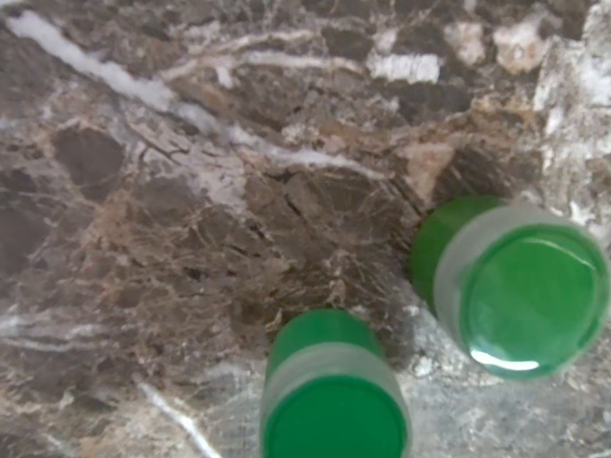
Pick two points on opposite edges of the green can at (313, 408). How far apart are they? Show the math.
Physical size ≈ 2.9 cm
Edge pixels: (262, 408), (406, 408)
Size in the image = 406 - 262 = 144 px
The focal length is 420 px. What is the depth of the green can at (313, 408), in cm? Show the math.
Distance from the camera = focal length · physical size / size in the image = 420 · 2.9 / 144 = 8.5 cm
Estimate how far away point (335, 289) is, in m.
0.12
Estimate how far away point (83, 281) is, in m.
0.11
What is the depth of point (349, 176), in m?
0.11
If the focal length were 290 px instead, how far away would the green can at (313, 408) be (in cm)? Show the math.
Distance from the camera = focal length · physical size / size in the image = 290 · 2.9 / 144 = 5.8 cm
